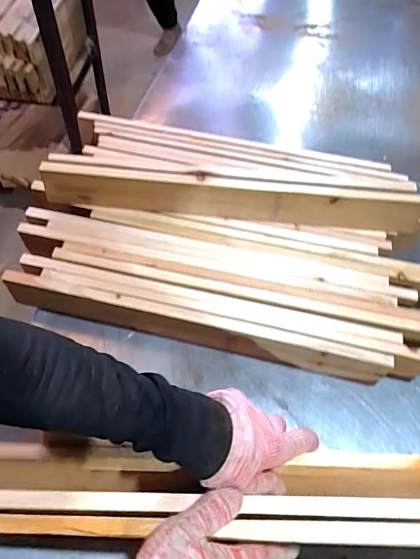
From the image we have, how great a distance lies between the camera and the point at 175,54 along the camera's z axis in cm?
92.4

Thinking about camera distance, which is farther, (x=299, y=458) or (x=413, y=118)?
(x=413, y=118)

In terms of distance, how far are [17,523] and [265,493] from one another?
216 millimetres

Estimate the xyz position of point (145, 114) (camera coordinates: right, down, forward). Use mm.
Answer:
(-125, -315, 829)

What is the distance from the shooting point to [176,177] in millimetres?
570

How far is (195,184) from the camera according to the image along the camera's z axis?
0.567m

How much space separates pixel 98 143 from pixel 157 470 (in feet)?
1.653

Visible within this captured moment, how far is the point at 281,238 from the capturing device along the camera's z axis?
593mm

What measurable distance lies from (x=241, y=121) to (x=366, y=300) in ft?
1.432

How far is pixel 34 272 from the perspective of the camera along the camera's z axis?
1.812 ft

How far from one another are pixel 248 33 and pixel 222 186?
586mm

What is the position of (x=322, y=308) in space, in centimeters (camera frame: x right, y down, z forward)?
(13.9, 3.7, 53.6)

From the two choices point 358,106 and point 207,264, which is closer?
point 207,264

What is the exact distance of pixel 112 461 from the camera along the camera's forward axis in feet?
1.286

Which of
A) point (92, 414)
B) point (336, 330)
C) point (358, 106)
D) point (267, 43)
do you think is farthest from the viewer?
point (267, 43)

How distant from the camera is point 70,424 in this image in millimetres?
324

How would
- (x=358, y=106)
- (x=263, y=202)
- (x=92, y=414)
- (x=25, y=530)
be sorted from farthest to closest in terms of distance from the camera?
(x=358, y=106) > (x=263, y=202) > (x=25, y=530) > (x=92, y=414)

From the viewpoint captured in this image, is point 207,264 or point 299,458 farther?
point 207,264

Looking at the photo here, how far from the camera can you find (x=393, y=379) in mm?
549

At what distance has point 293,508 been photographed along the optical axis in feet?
1.162

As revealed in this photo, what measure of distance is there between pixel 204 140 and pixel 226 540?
56.0 centimetres

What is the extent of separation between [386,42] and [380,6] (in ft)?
0.340

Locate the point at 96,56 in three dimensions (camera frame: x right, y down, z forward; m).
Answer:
(-0.398, -0.778, 1.514)
